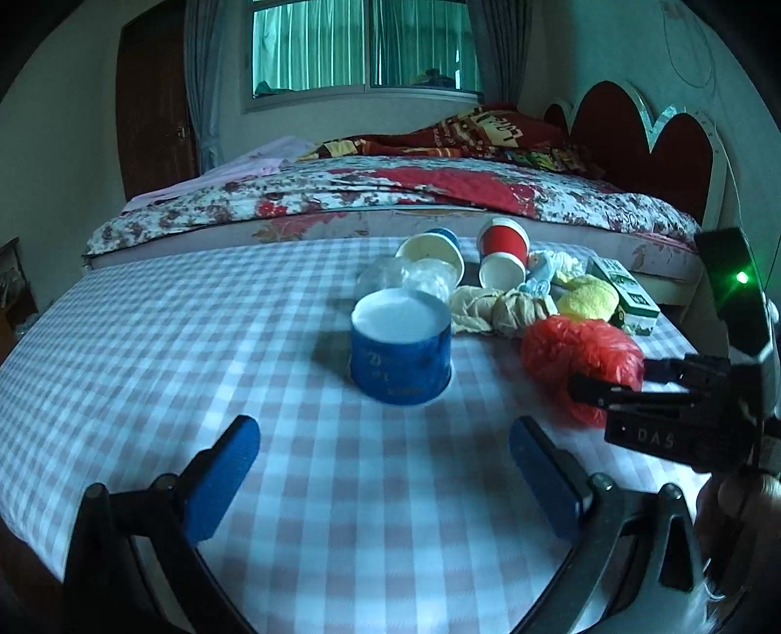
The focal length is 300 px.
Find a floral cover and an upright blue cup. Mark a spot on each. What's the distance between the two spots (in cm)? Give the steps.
Floral cover: at (390, 189), depth ≈ 49.1 cm
Upright blue cup: at (401, 349), depth ≈ 17.7 cm
Offset across the image ≈ 26.5 cm
Depth offset = 49.1 − 17.7 = 31.4 cm
Total distance = √(offset across the image² + depth offset²) = √(26.5² + 31.4²) = 41.1 cm
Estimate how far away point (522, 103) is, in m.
1.346
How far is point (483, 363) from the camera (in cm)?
23.0
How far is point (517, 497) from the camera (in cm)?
13.9
